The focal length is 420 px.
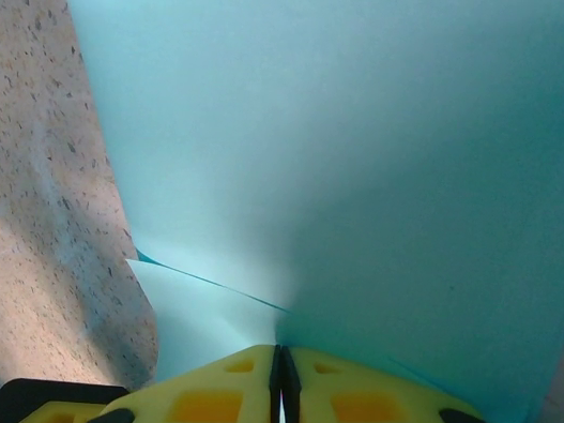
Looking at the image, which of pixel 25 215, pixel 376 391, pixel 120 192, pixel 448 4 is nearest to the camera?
pixel 448 4

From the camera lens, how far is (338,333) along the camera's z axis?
80mm

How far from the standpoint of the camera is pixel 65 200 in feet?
0.476

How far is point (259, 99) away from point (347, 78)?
18 millimetres

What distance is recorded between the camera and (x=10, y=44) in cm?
13.2

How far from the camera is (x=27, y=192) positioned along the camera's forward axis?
169 mm

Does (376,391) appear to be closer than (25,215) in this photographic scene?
Yes

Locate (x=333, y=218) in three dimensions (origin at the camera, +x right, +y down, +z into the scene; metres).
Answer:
(0.009, 0.001, 0.072)

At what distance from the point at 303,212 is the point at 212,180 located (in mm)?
24

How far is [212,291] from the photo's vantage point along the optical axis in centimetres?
10.3

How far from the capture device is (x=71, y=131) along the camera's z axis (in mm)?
125

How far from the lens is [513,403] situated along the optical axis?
0.062 metres

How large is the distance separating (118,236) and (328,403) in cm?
8.8

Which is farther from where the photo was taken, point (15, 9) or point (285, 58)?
point (15, 9)

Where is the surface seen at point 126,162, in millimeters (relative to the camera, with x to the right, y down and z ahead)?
(-40, -13, 108)

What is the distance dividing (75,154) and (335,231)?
9.4 cm

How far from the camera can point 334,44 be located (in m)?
0.060

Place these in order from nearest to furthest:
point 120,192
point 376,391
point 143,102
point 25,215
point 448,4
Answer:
1. point 448,4
2. point 376,391
3. point 143,102
4. point 120,192
5. point 25,215

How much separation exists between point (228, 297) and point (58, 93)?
3.13 inches

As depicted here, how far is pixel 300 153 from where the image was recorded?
0.071 m

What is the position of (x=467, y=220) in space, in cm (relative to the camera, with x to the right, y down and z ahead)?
(2.5, 0.1, 5.7)

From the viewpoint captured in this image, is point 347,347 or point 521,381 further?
point 347,347

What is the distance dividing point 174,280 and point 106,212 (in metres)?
0.034
